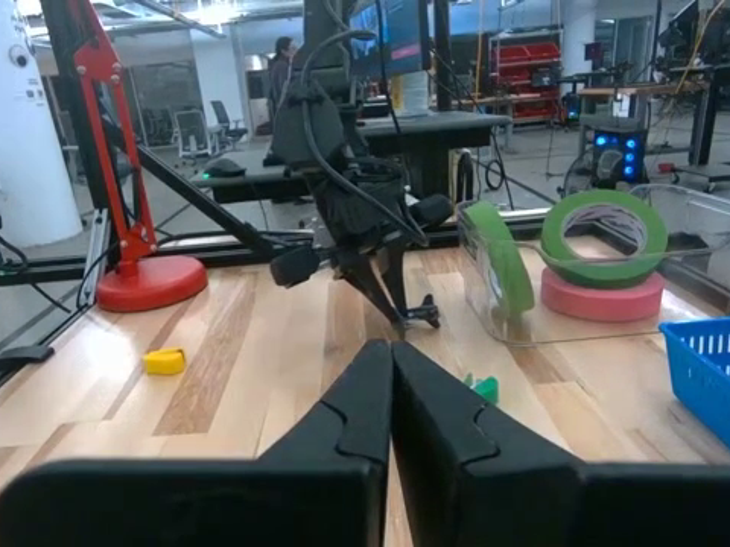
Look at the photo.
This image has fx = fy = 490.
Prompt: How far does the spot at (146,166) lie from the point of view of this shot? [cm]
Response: 69.7 cm

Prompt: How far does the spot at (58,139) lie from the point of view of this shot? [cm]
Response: 333.0 cm

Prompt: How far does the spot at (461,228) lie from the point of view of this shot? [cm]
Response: 53.9 cm

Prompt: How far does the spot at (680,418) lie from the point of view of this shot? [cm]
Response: 36.1 cm

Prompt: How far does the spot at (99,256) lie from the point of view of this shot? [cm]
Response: 67.4 cm

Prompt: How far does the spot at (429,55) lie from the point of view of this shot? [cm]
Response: 127.5 cm

